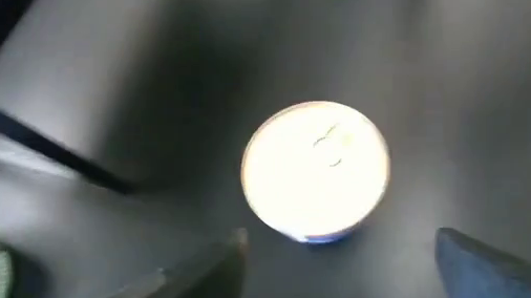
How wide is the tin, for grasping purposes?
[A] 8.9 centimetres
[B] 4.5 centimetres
A
